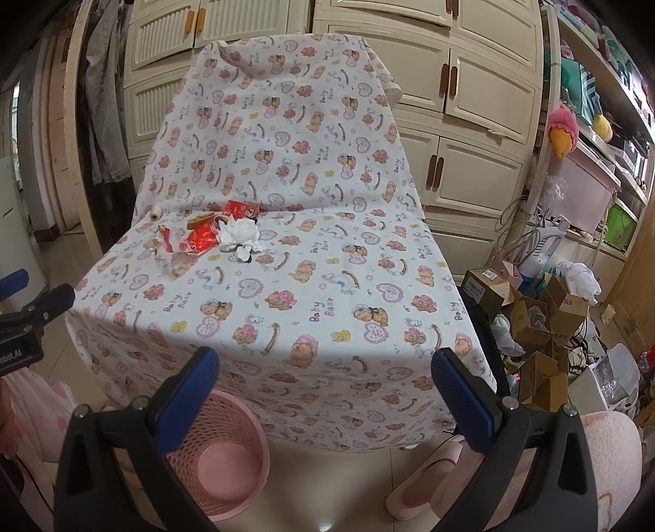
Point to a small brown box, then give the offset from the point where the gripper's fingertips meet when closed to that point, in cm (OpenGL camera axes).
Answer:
(199, 221), offset (-21.2, 12.9, -24.8)

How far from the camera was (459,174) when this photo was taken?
0.647 m

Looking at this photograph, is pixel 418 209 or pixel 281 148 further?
pixel 418 209

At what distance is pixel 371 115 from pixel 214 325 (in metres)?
0.483

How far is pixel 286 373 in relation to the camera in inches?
9.83

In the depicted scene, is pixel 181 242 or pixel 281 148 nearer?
pixel 181 242

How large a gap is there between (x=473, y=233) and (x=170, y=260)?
88.4cm

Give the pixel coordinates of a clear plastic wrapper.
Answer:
[172, 262]

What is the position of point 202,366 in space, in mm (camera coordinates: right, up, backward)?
(-51, -37, -90)

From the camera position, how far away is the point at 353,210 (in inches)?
19.32

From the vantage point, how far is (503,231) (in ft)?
2.468

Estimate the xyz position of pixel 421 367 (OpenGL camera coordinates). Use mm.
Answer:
(103, -97, -243)

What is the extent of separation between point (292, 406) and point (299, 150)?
44.4cm

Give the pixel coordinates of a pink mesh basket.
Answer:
[221,450]

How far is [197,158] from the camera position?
1.507ft

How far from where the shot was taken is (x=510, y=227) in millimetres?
738

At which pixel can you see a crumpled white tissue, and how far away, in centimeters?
(240, 237), 33.5 centimeters

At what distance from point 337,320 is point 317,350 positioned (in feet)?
0.136

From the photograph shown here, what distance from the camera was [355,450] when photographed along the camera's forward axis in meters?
0.443

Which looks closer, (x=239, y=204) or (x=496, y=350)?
(x=239, y=204)

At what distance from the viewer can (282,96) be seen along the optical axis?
16.40 inches
